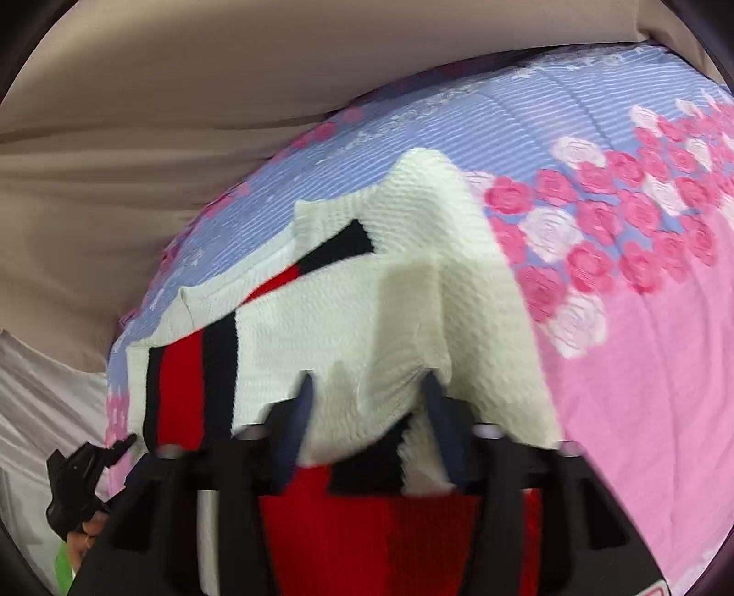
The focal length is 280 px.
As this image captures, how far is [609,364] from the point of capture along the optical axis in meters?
0.101

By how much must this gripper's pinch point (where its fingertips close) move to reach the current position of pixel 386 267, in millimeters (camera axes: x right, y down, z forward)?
(8, -57, 18)

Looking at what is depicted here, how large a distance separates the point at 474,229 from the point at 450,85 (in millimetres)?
226

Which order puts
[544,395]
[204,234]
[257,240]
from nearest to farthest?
[544,395] < [257,240] < [204,234]

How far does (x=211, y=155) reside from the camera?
28.8 centimetres

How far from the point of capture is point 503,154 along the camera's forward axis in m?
0.165

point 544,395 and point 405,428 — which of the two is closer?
point 544,395

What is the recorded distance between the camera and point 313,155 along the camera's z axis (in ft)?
0.932

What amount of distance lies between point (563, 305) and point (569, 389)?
44 mm

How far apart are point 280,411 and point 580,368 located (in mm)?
136

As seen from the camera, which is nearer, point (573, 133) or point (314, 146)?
point (573, 133)

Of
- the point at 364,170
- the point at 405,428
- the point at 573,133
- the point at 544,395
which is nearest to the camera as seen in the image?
the point at 544,395

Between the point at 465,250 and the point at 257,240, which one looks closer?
the point at 465,250

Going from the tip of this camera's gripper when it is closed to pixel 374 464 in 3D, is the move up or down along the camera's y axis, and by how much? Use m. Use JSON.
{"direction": "down", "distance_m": 0.041}

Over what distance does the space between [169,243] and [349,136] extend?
14.84 inches

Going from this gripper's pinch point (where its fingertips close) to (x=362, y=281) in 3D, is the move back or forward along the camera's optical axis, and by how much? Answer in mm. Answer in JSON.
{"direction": "forward", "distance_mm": 23}

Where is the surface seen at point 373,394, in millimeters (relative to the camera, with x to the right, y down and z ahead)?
(2, 40, 126)

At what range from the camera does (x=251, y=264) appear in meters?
0.249

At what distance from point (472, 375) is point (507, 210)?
4.28 inches

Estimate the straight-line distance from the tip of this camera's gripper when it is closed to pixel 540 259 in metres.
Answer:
0.114

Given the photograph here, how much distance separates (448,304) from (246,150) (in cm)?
34.0

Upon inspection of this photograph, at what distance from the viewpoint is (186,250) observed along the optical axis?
0.376 metres

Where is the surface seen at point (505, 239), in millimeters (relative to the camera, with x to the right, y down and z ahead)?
(80, -40, 149)

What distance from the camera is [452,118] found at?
0.646 feet

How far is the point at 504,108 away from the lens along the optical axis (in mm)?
172

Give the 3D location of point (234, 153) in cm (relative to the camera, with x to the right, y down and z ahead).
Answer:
(-17.8, -20.3, 30.1)

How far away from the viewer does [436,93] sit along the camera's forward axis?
0.227 meters
